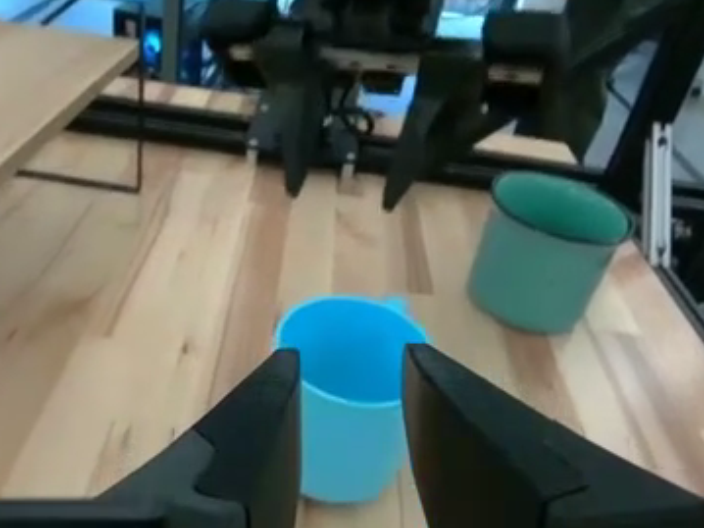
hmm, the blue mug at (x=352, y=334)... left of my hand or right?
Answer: To reach the blue mug at (x=352, y=334), the hand has to go right.
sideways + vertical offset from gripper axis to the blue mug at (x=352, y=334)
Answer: Aligning the claw with the blue mug at (x=352, y=334) in the end effector's frame takes 25 millimeters right and 111 millimeters down.
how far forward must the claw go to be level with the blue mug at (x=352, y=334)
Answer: Along where the gripper points, the separation between its tips and the blue mug at (x=352, y=334) is 241 millimeters.
